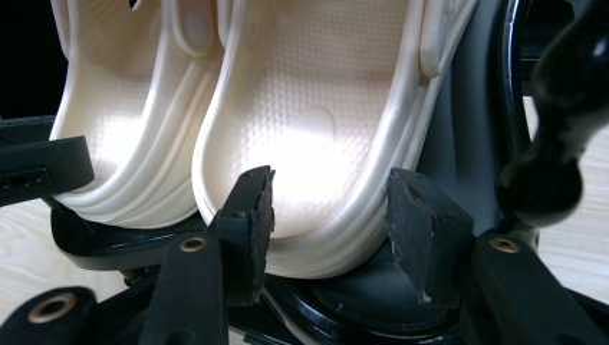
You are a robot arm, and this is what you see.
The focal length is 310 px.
[INFO] distance from camera to point (550, 309): 5 centimetres
[INFO] distance camera to point (341, 255): 12 centimetres
[INFO] more distant of point (490, 268) / point (65, 118): point (65, 118)
[INFO] viewer distance to point (424, 235): 8 centimetres
[INFO] point (321, 201) distance from viewpoint: 15 centimetres
[INFO] point (420, 197) range from camera: 8 centimetres
